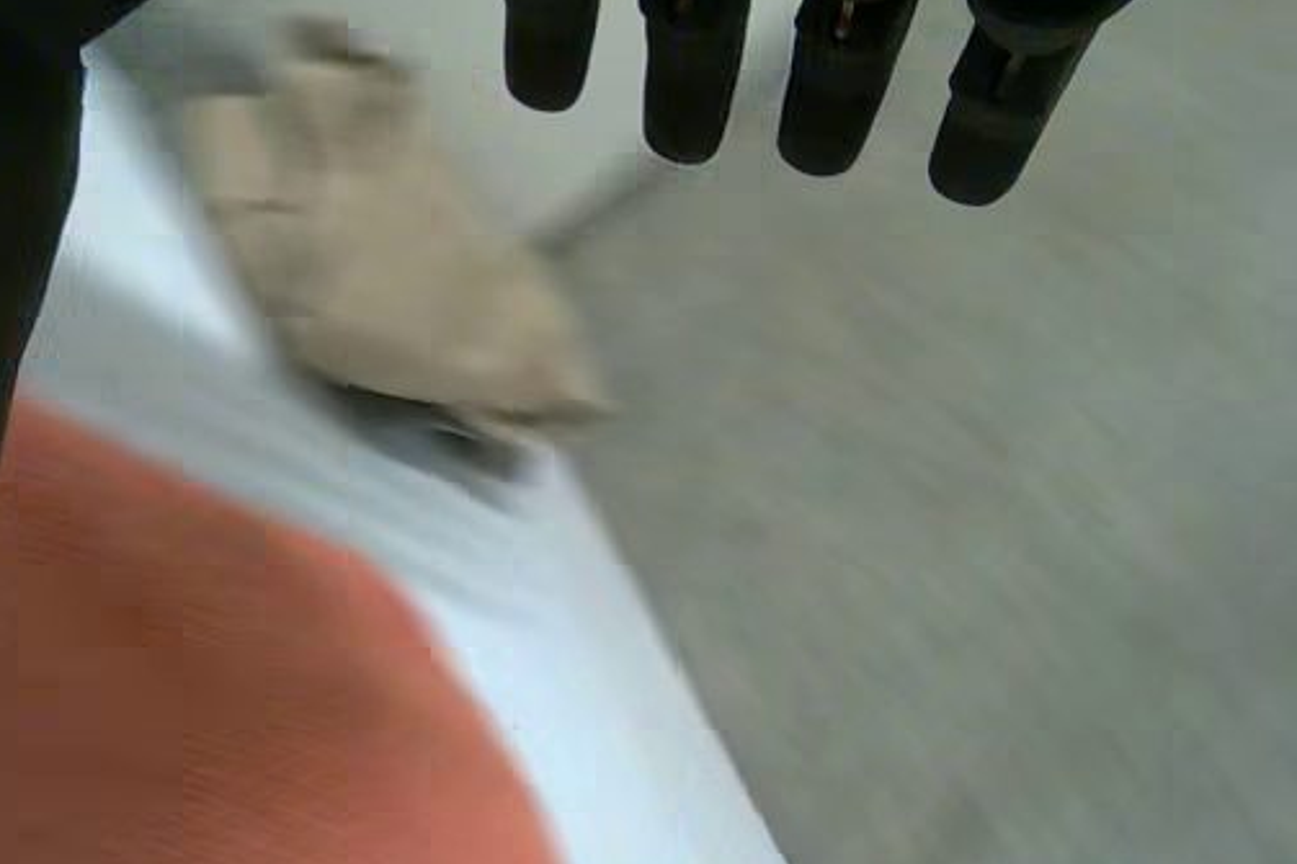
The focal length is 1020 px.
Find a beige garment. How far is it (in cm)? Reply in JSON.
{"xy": [390, 284], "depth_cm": 44.2}
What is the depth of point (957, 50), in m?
0.785
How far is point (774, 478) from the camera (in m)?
0.750
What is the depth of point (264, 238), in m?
0.456
